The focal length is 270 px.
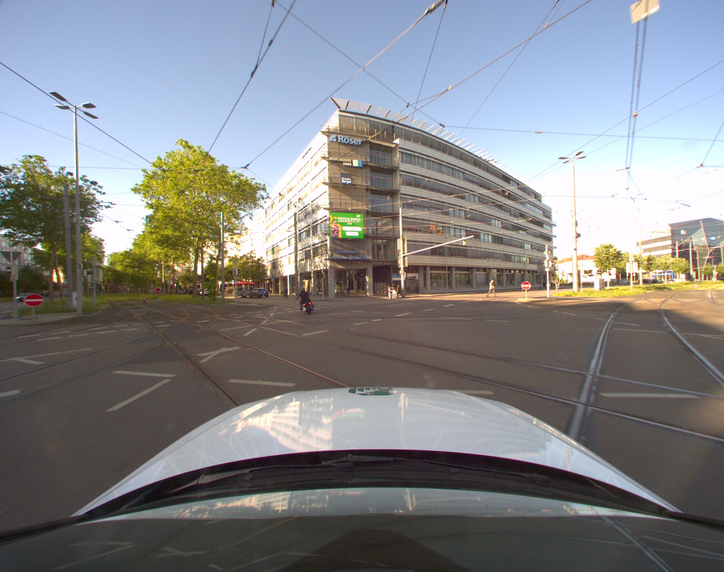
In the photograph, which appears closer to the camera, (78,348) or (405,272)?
(78,348)

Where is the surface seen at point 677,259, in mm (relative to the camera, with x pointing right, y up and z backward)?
(68027, 5395, -59433)

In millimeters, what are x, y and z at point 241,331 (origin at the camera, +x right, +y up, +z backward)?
(-4242, -1561, -9165)

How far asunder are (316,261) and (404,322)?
102 ft

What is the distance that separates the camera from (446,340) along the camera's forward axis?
686cm

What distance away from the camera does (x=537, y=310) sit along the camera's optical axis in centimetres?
1353

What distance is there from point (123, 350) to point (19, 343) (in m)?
4.43

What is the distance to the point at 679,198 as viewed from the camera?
14.1 metres

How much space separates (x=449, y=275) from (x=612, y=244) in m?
20.6

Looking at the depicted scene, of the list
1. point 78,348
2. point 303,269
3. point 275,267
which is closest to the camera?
point 78,348

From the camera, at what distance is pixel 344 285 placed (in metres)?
41.2

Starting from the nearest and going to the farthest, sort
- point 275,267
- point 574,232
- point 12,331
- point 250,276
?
point 12,331, point 574,232, point 250,276, point 275,267

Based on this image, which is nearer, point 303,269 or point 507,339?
point 507,339

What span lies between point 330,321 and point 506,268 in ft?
177

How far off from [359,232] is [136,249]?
48.9 meters

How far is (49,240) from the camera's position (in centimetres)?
2979

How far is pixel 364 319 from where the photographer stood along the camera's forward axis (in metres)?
11.6

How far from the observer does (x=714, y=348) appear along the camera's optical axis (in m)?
5.49

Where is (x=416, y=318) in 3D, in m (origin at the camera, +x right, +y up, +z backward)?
(2.10, -1.42, -11.42)

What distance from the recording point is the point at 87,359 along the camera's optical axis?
5.81m

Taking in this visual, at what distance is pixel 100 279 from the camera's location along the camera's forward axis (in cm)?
2364

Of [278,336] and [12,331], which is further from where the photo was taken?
[12,331]

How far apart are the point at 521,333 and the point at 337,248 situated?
99.0 ft
